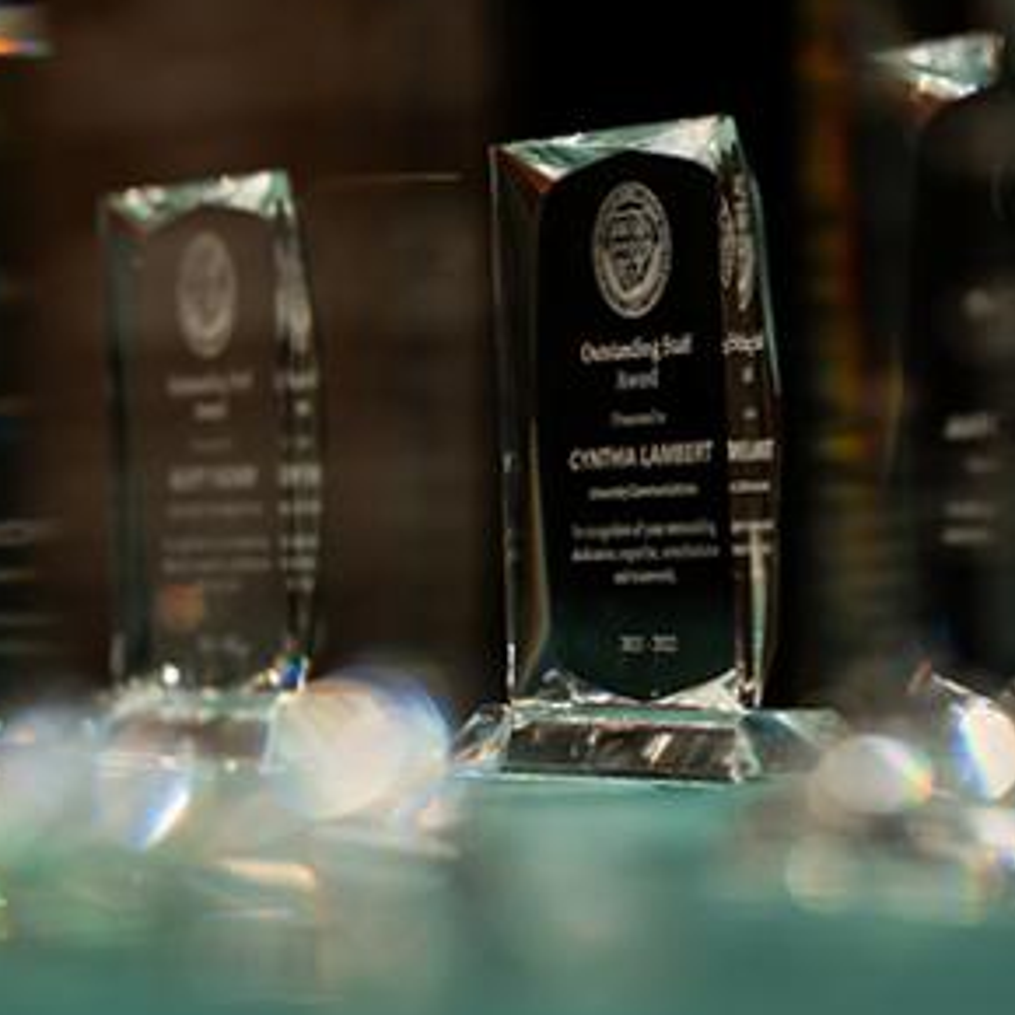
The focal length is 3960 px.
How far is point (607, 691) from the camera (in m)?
1.20
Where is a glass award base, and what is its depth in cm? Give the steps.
Position in the image: (642, 740)
Edge pixels: (460, 740), (831, 740)
Apparent size = 831 - 460 = 371 px
Actual size ≈ 11.1 cm
Depth = focal length × actual size / apparent size = 3960 × 11.1 / 371 = 118.5 cm
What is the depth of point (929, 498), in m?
1.12
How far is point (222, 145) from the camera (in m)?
1.53
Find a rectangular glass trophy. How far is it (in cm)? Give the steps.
Position in the image: (638, 463)
Edge pixels: (631, 127), (645, 771)
Apparent size = √((645 - 631)² + (771 - 127)²) = 644 px
Actual size ≈ 19.4 cm
Depth = focal length × actual size / apparent size = 3960 × 19.4 / 644 = 119.3 cm
